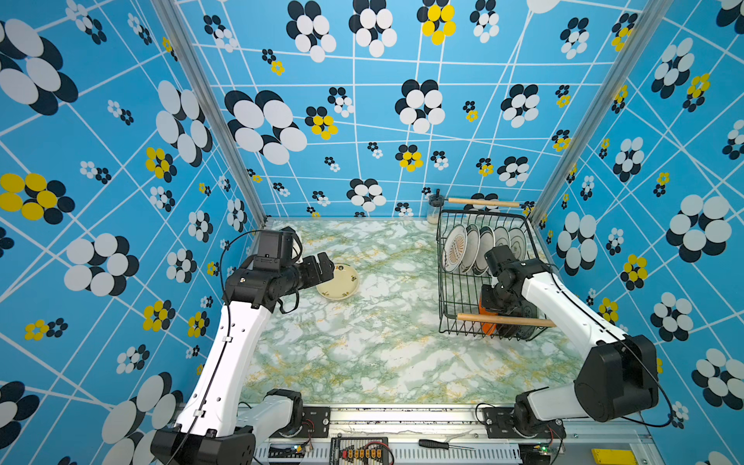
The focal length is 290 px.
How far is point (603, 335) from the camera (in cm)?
44.9
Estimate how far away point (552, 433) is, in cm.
72.9
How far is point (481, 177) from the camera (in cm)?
111.3
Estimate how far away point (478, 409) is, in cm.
76.2
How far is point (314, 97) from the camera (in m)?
0.885
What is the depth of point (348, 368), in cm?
84.4
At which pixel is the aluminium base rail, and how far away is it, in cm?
(496, 431), 73.4 cm
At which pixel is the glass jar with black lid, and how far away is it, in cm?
(436, 200), 115.3 cm
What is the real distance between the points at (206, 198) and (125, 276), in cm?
35.3
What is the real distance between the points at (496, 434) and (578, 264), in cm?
63.2
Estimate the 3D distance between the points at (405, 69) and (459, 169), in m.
0.408
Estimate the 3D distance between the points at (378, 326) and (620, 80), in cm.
100.7
